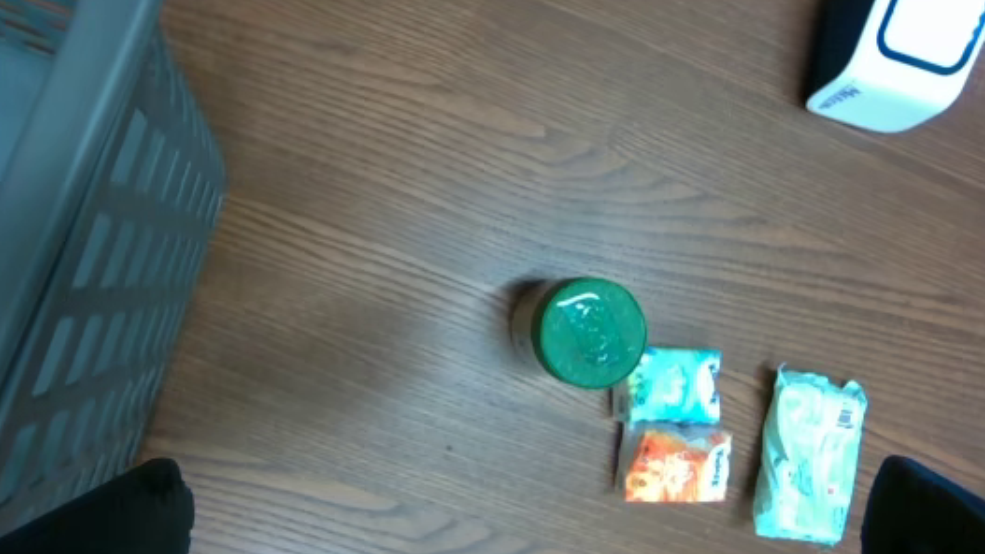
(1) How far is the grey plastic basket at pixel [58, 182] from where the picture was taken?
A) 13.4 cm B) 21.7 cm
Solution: A
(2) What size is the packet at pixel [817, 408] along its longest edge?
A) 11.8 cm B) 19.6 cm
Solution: A
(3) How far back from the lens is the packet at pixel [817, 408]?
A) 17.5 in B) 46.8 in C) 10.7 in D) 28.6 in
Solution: A
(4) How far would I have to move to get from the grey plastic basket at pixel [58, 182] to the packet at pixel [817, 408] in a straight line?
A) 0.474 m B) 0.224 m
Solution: A
